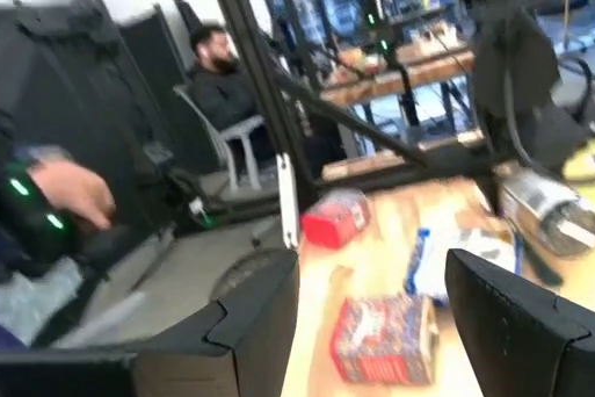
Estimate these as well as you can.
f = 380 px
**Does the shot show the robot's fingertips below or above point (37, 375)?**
above

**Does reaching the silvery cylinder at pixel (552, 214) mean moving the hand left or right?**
right

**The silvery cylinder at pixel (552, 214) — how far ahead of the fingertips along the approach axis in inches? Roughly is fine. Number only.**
9

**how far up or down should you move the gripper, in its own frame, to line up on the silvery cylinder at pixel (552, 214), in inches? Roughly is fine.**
down 3

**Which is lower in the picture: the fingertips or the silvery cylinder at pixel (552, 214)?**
the fingertips

